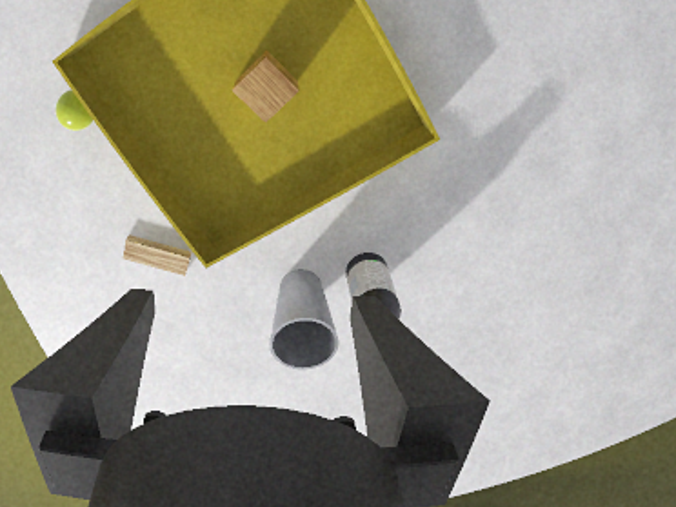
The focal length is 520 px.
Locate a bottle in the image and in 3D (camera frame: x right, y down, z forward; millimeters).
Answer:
(373,280), at (35, 27, 508)

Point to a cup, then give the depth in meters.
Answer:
(302, 337), 0.533 meters

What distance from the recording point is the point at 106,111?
428 millimetres

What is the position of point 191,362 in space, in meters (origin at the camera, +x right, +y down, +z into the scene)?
(-0.177, 0.138, 0.613)

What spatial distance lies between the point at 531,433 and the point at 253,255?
54.1 cm

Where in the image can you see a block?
(266, 86)

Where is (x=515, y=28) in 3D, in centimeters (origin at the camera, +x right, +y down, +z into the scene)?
(17.6, -20.9, 44.6)

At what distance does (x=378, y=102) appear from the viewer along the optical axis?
468 millimetres

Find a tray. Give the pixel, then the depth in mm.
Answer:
[213, 40], 422 mm

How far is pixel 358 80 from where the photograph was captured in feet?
1.495

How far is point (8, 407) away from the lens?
5.206ft

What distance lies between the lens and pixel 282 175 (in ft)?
1.627

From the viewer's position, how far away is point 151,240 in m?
0.522

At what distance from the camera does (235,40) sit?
424 mm

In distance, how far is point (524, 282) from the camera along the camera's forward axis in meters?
0.601

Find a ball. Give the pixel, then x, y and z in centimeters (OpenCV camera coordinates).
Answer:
(71,111), at (-23.5, -12.3, 40.4)
